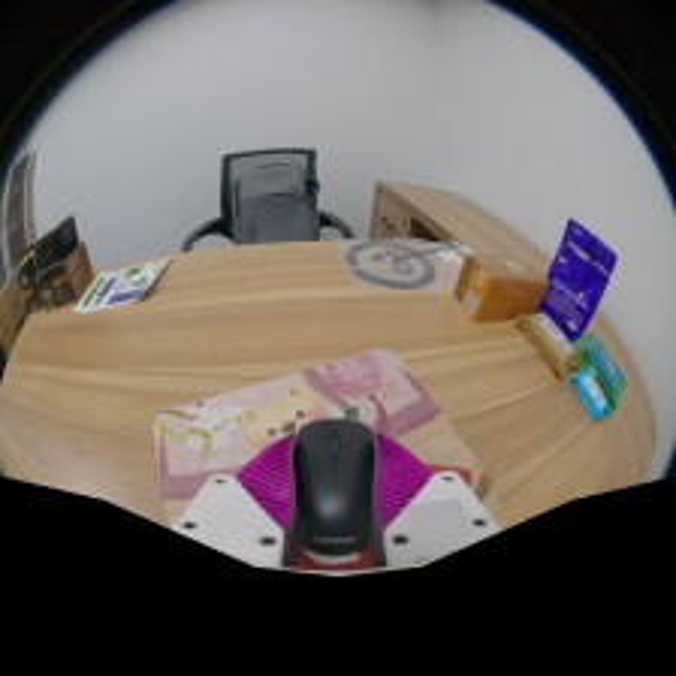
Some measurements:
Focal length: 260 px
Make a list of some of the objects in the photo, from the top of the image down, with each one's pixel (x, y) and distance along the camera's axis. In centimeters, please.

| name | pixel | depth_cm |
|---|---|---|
| black office chair | [264, 194] | 87.8 |
| gray backpack | [276, 203] | 89.1 |
| brown small box | [490, 288] | 30.2 |
| brown small box | [541, 330] | 30.2 |
| pink mouse pad | [200, 439] | 18.8 |

